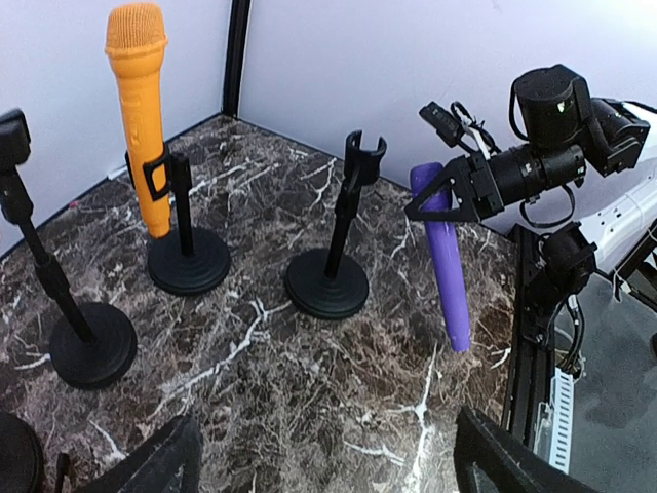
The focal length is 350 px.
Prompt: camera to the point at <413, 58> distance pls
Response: The z-distance from the camera to the point at <413, 58> is 584 millimetres.

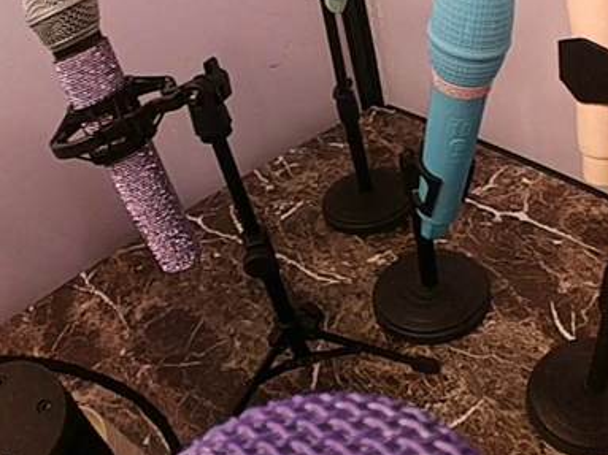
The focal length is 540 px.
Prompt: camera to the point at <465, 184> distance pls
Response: The z-distance from the camera to the point at <465, 184> is 364 millimetres.

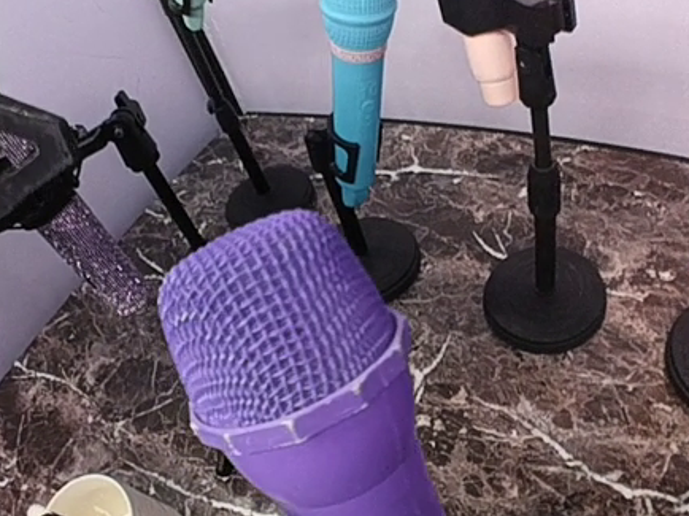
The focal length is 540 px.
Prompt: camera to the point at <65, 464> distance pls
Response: The z-distance from the camera to the point at <65, 464> is 466 millimetres.

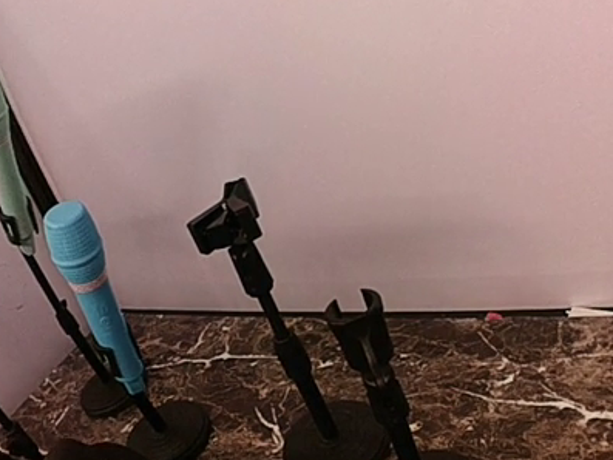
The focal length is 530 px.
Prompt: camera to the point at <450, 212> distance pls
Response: The z-distance from the camera to the point at <450, 212> is 584 millimetres.

